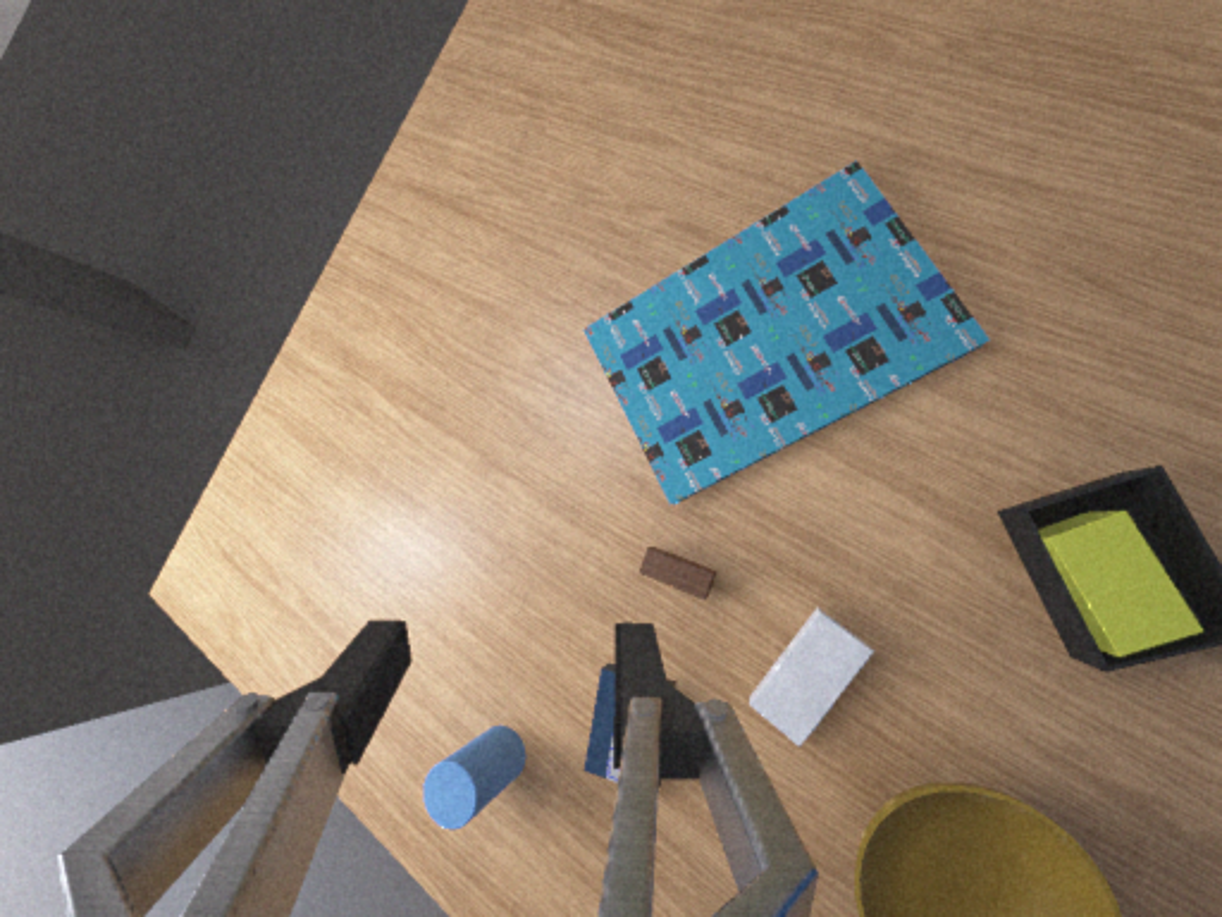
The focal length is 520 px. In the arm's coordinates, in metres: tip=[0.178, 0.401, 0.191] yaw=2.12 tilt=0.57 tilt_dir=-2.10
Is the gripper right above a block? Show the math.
Block: at (679, 571)
Going straight down, the gripper lands at: (678, 573)
Error right in the picture ≈ 0.000 m
Error up in the picture ≈ 0.001 m
Picture right, in the arm's axes = (cos(yaw), sin(yaw)) = (cos(2.12), sin(2.12)) = (-0.522, 0.853)
Picture up, in the arm's axes = (-sin(yaw), cos(yaw)) = (-0.853, -0.522)
Move = error right * picture right + error up * picture up = 0.000 * (-0.522, 0.853) + 0.001 * (-0.853, -0.522) = (-0.001, -0.001) m
Goal = tip + move = (0.178, 0.401) + (-0.001, -0.001) = (0.177, 0.400) m
Length of the move = sqrt((-0.001)^2 + (-0.001)^2) = 0.001 m
Lined up (within 0.02 m)? 0.001 < 0.02, so yes
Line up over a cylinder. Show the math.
Cylinder: at (473, 777)
Going straight down, the gripper lands at: (678, 573)
Error right in the picture ≈ -0.135 m
Error up in the picture ≈ -0.138 m
Picture right, in the arm's axes = (cos(yaw), sin(yaw)) = (cos(2.12), sin(2.12)) = (-0.522, 0.853)
Picture up, in the arm's axes = (-sin(yaw), cos(yaw)) = (-0.853, -0.522)
Move = error right * picture right + error up * picture up = -0.135 * (-0.522, 0.853) + (-0.138) * (-0.853, -0.522) = (0.188, -0.043) m
Goal = tip + move = (0.178, 0.401) + (0.188, -0.043) = (0.366, 0.358) m
Length of the move = sqrt(0.188^2 + (-0.043)^2) = 0.193 m
Lined up already (within 0.02 m)? 0.193 >= 0.02, so no
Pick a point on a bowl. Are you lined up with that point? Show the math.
Bowl: at (972, 858)
Going straight down, the gripper lands at: (678, 573)
Error right in the picture ≈ 0.178 m
Error up in the picture ≈ -0.169 m
Picture right, in the arm's axes = (cos(yaw), sin(yaw)) = (cos(2.12), sin(2.12)) = (-0.522, 0.853)
Picture up, in the arm's axes = (-sin(yaw), cos(yaw)) = (-0.853, -0.522)
Move = error right * picture right + error up * picture up = 0.178 * (-0.522, 0.853) + (-0.169) * (-0.853, -0.522) = (0.051, 0.240) m
Goal = tip + move = (0.178, 0.401) + (0.051, 0.240) = (0.229, 0.641) m
Length of the move = sqrt(0.051^2 + 0.240^2) = 0.245 m
Lined up (within 0.02 m)? 0.245 >= 0.02, so no
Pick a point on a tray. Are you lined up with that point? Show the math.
Tray: at (1163, 536)
Going straight down, the gripper lands at: (678, 573)
Error right in the picture ≈ 0.290 m
Error up in the picture ≈ 0.030 m
Picture right, in the arm's axes = (cos(yaw), sin(yaw)) = (cos(2.12), sin(2.12)) = (-0.522, 0.853)
Picture up, in the arm's axes = (-sin(yaw), cos(yaw)) = (-0.853, -0.522)
Move = error right * picture right + error up * picture up = 0.290 * (-0.522, 0.853) + 0.030 * (-0.853, -0.522) = (-0.177, 0.232) m
Goal = tip + move = (0.178, 0.401) + (-0.177, 0.232) = (0.001, 0.633) m
Length of the move = sqrt((-0.177)^2 + 0.232^2) = 0.292 m
Lined up (within 0.02 m)? 0.292 >= 0.02, so no
